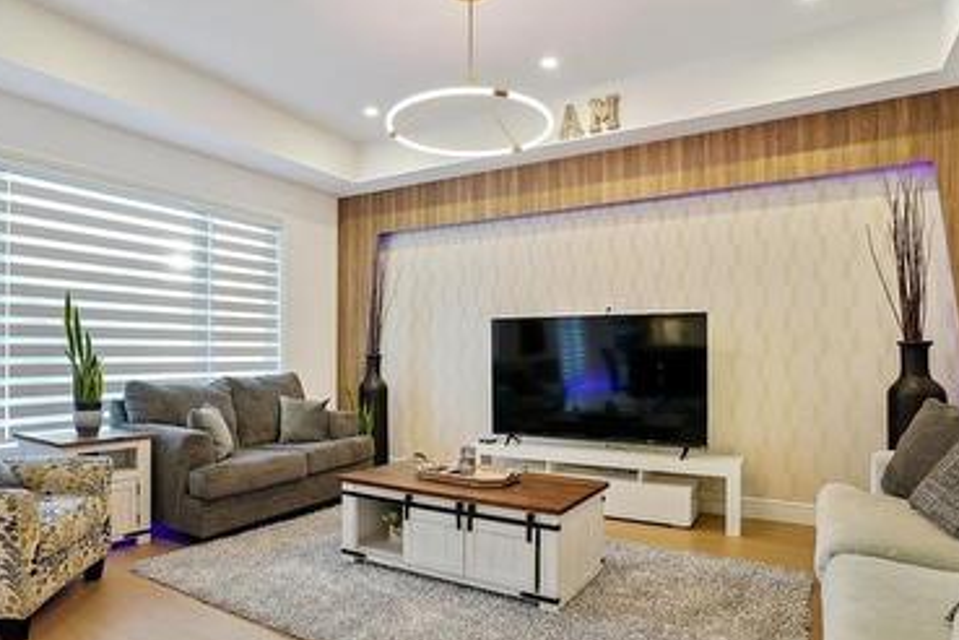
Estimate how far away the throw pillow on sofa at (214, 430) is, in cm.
400.4
